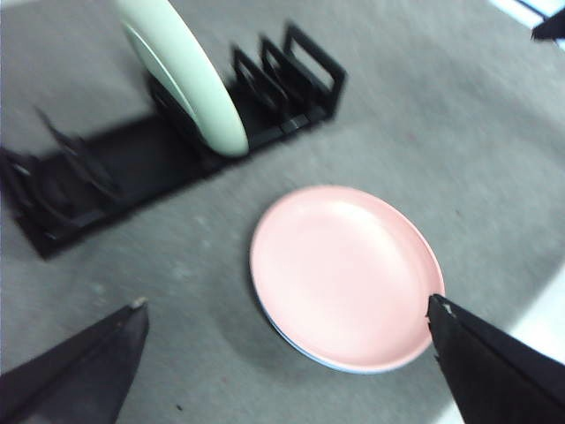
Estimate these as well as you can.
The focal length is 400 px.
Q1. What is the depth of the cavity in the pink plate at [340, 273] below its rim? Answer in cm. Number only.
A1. 2

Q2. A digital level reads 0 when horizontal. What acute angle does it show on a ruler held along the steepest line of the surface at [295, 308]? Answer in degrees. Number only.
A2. 4

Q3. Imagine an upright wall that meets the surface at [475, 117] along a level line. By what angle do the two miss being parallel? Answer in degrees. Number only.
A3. 90

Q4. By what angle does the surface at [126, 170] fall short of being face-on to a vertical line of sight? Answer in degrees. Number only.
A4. 1

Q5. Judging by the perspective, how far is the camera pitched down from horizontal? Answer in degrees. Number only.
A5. 55

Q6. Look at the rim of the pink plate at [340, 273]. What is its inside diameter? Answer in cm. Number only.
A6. 20

